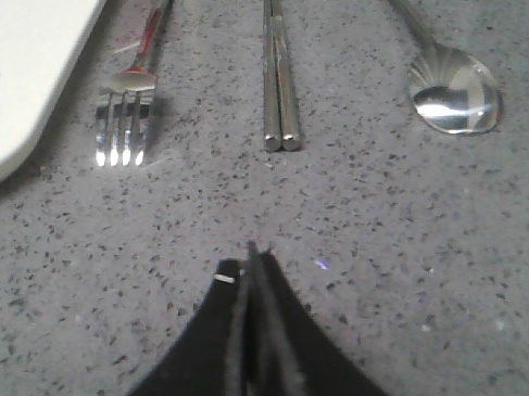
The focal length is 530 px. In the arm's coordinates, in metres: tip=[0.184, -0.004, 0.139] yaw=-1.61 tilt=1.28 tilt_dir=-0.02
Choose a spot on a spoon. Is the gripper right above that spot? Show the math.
Spoon: at (454, 91)
Going straight down, the gripper lands at: (264, 378)
Offset right in the picture ~ 0.087 m
Offset up in the picture ~ 0.127 m
Picture right, in the arm's axes = (cos(yaw), sin(yaw)) = (cos(-1.61), sin(-1.61)) = (-0.039, -0.999)
Picture up, in the arm's axes = (-sin(yaw), cos(yaw)) = (0.999, -0.039)
Move = offset right * picture right + offset up * picture up = 0.087 * (-0.039, -0.999) + 0.127 * (0.999, -0.039) = (0.123, -0.092) m
New position = tip + move = (0.184, -0.004) + (0.123, -0.092) = (0.307, -0.096) m
Distance to move = sqrt(0.123**2 + (-0.092)**2) = 0.154 m
Lined up (within 0.02 m)? 0.154 >= 0.02, so no
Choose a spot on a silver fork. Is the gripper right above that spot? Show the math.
Silver fork: at (126, 113)
Going straight down, the gripper lands at: (264, 378)
Offset right in the picture ~ -0.054 m
Offset up in the picture ~ 0.119 m
Picture right, in the arm's axes = (cos(yaw), sin(yaw)) = (cos(-1.61), sin(-1.61)) = (-0.039, -0.999)
Picture up, in the arm's axes = (-sin(yaw), cos(yaw)) = (0.999, -0.039)
Move = offset right * picture right + offset up * picture up = -0.054 * (-0.039, -0.999) + 0.119 * (0.999, -0.039) = (0.121, 0.049) m
New position = tip + move = (0.184, -0.004) + (0.121, 0.049) = (0.305, 0.045) m
Distance to move = sqrt(0.121**2 + 0.049**2) = 0.131 m
Lined up (within 0.02 m)? 0.131 >= 0.02, so no
